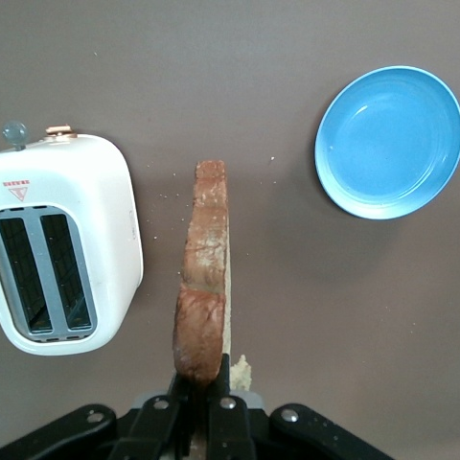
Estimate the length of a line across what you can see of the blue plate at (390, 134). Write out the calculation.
Real span ~ 19.6 cm
Opposite edges: (389, 67), (389, 218)
Span in pixels = 218 - 67 = 151 px
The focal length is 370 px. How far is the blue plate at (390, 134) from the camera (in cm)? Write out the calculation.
Depth = focal length * real span / span in pixels = 370 * 19.6 / 151 = 48.0 cm
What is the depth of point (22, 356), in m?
0.59
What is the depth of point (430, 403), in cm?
66.6
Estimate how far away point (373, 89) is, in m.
0.47
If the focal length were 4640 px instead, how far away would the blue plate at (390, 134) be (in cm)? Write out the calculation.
Depth = focal length * real span / span in pixels = 4640 * 19.6 / 151 = 602.3 cm
